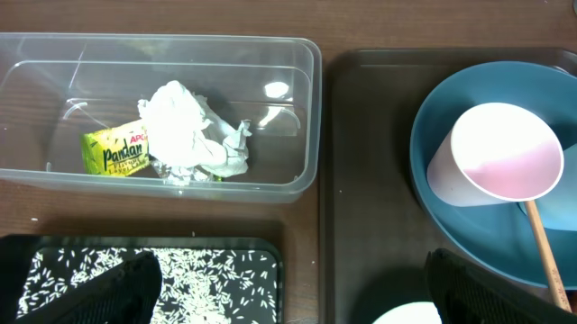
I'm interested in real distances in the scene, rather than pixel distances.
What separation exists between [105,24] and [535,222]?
52.5 centimetres

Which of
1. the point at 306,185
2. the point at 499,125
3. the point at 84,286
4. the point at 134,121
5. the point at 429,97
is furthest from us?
the point at 134,121

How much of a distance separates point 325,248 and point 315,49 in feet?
0.588

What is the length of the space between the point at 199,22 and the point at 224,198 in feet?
0.794

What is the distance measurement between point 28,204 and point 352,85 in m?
0.379

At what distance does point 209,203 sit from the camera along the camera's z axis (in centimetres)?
30.2

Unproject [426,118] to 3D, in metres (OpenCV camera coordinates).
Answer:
(0.128, -0.042, 0.275)

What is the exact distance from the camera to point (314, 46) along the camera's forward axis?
237 mm

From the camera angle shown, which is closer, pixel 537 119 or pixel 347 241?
pixel 537 119

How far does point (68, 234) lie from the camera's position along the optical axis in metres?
0.301

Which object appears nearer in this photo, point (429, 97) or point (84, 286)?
point (84, 286)

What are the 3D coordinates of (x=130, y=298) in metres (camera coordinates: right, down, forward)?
(-0.046, 0.039, 0.083)

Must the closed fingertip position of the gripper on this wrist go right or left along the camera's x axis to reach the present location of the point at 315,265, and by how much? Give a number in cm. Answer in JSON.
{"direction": "right", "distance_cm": 2.5}

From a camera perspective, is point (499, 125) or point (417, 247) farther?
point (417, 247)

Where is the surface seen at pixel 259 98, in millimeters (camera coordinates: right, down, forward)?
(-35, -72, 327)

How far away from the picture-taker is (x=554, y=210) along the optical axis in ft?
0.780

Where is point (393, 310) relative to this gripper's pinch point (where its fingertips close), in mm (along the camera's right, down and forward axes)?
(78, 77, 122)

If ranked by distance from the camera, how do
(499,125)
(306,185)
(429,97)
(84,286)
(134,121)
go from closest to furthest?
(84,286)
(306,185)
(499,125)
(429,97)
(134,121)

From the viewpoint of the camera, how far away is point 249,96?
12.89 inches

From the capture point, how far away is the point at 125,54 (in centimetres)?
27.2

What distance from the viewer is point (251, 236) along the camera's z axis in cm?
28.9

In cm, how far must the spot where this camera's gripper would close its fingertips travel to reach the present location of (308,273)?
19.4

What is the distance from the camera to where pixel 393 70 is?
337 millimetres

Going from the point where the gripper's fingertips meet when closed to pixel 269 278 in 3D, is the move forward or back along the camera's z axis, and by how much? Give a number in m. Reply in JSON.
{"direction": "forward", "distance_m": 0.178}

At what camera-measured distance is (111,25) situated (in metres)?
0.389

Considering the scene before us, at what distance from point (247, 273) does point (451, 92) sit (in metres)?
0.263

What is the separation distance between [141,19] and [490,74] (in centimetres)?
42.5
